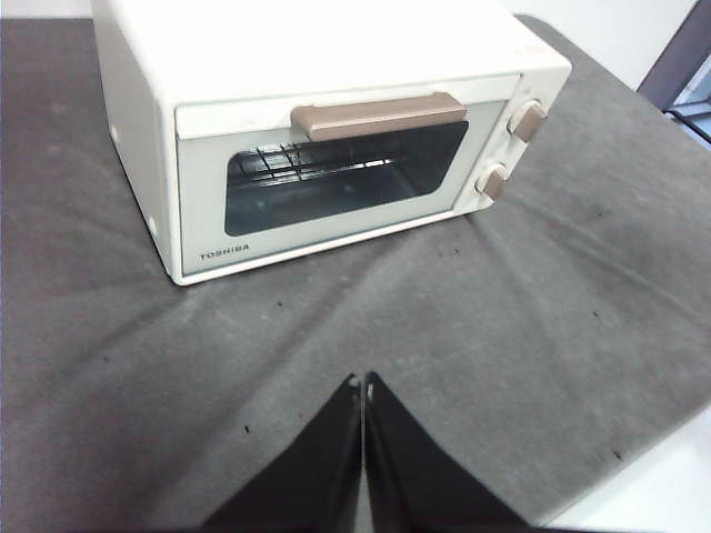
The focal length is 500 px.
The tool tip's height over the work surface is 0.269 m.
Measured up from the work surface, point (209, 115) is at 0.181 m.
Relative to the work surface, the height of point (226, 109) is 0.184 m.
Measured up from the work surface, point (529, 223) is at 0.000 m.
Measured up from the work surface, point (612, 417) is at 0.000 m.
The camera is 0.378 m above the work surface.
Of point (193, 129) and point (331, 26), point (331, 26) is higher.
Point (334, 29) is 0.200 m above the work surface.
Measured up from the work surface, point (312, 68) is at 0.199 m.
